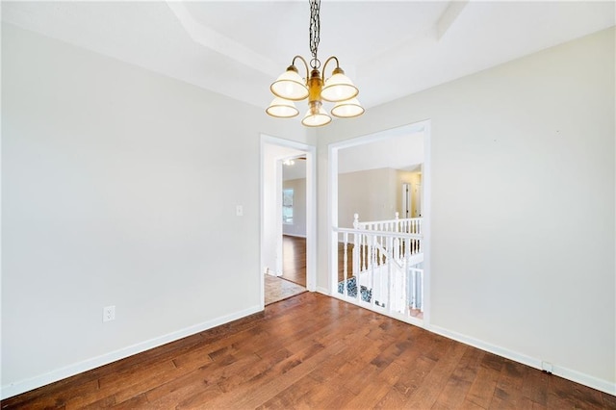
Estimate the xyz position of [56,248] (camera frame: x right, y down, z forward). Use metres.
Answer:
(-1.73, 0.30, 1.70)

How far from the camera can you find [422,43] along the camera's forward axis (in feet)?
6.20

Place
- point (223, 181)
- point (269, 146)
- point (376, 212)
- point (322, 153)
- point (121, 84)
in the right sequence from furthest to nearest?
point (376, 212) → point (269, 146) → point (322, 153) → point (223, 181) → point (121, 84)

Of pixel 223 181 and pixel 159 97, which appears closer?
pixel 159 97

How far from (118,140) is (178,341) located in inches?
69.6

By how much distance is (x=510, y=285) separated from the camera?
196cm

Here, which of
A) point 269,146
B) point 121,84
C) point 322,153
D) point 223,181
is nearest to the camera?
point 121,84

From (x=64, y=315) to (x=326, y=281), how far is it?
8.40 ft

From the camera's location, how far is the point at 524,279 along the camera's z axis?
1.90m

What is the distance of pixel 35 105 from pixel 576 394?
3980 millimetres

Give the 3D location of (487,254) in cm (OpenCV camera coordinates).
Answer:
(150, 41, 206)

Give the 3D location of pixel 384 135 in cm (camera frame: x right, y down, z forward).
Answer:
(86, -78, 278)

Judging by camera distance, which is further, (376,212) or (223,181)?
(376,212)

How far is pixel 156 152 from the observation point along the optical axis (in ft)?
6.95

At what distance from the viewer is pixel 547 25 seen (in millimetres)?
1580

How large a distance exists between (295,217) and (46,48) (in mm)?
8657

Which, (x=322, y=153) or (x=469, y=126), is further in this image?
(x=322, y=153)

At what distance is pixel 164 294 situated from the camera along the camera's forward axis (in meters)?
2.17

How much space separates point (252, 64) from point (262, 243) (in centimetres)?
181

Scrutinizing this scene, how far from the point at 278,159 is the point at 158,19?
8.63 feet

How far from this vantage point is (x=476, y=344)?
2.10 metres

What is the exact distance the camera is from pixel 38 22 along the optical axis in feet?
5.14

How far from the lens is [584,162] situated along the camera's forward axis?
167cm
